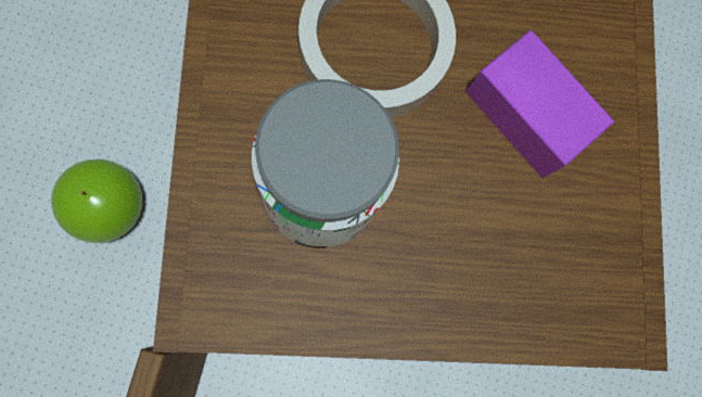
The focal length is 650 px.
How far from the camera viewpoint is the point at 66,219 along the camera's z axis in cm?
53.4

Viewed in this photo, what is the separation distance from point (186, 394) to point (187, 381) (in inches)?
0.76

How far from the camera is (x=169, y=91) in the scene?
0.619 m

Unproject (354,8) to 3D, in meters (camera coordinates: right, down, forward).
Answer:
(0.002, -0.125, 0.424)

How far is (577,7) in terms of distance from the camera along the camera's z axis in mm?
437

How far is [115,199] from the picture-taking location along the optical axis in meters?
0.538

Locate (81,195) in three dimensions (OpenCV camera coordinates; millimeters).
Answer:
(-217, -2, 530)

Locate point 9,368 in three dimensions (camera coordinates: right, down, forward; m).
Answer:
(-0.293, 0.146, 0.567)

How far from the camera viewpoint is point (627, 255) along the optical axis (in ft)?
1.344

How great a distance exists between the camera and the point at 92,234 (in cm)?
54.1

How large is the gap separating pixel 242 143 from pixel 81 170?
0.674 feet

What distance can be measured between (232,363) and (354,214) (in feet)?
1.127

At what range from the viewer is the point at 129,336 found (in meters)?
0.579

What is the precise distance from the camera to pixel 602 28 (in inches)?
17.14

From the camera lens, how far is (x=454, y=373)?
59.4cm
